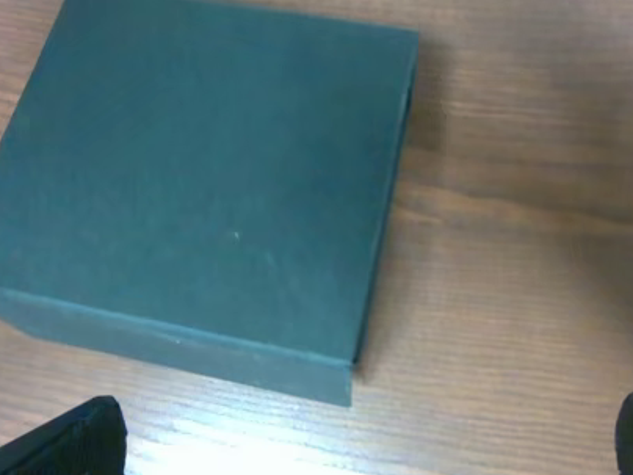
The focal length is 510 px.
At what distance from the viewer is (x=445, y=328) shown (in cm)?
31.5

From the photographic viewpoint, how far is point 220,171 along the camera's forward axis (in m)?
0.263

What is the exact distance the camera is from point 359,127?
0.259 meters

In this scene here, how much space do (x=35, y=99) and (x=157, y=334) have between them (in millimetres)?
146

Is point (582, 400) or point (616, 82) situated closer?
point (582, 400)

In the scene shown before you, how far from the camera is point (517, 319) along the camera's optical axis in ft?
1.017

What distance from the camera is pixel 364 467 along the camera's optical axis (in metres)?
0.302

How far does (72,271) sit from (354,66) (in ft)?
0.574

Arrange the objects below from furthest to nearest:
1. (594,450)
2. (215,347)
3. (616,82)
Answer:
(616,82) → (594,450) → (215,347)

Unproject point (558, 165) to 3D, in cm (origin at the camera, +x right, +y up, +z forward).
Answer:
(16.3, 4.9, 32.9)

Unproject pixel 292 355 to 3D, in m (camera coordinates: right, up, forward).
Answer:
(-0.011, -0.055, 0.237)

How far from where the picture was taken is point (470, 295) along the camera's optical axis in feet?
1.041

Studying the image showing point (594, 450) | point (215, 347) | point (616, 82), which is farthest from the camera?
point (616, 82)

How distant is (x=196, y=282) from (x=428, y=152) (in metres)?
0.181

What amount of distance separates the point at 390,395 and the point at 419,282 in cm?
7.3

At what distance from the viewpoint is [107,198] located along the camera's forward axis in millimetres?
268

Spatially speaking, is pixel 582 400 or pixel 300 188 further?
pixel 582 400

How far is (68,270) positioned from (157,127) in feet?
0.275

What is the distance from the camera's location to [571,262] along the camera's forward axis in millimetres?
314

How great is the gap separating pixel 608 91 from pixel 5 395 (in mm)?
450

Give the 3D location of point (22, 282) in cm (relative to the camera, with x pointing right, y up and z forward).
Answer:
(-14.2, -2.2, 25.9)

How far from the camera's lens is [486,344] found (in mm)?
309

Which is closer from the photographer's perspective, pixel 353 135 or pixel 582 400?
pixel 353 135
